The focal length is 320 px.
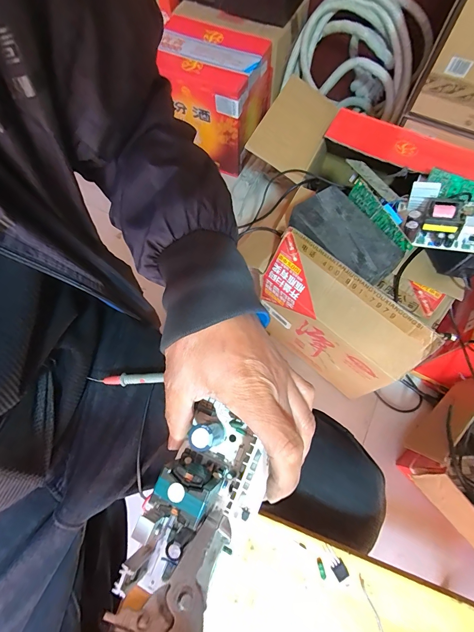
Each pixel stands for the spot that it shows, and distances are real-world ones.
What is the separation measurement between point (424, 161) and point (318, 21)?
53.4cm

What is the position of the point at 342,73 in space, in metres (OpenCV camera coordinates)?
(0.357, -0.819, 1.090)

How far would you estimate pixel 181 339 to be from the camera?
22.3cm

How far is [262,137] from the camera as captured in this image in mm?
703

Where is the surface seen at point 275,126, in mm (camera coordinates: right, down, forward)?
(86, -424, 721)

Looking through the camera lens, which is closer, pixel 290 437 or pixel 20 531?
pixel 290 437

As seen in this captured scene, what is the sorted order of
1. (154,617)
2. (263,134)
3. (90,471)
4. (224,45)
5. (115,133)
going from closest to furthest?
(154,617) → (115,133) → (90,471) → (263,134) → (224,45)

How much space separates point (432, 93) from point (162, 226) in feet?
2.624

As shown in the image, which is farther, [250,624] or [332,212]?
[332,212]

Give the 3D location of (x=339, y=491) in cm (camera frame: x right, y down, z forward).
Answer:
(9.4, 16.1, 29.8)

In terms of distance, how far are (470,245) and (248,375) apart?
540 mm

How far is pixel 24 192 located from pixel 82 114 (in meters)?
0.065

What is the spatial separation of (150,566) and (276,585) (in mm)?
94

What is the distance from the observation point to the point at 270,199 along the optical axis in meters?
1.100

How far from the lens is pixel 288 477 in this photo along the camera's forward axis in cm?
19.6

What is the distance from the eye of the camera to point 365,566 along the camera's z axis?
24.0 cm

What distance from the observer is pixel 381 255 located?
0.548 m

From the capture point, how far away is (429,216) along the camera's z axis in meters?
0.557

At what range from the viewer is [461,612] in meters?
0.229

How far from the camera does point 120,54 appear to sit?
21.8 cm

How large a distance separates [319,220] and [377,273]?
141 millimetres

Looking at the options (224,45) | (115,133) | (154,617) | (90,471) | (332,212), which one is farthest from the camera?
(224,45)

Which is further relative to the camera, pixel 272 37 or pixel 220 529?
pixel 272 37
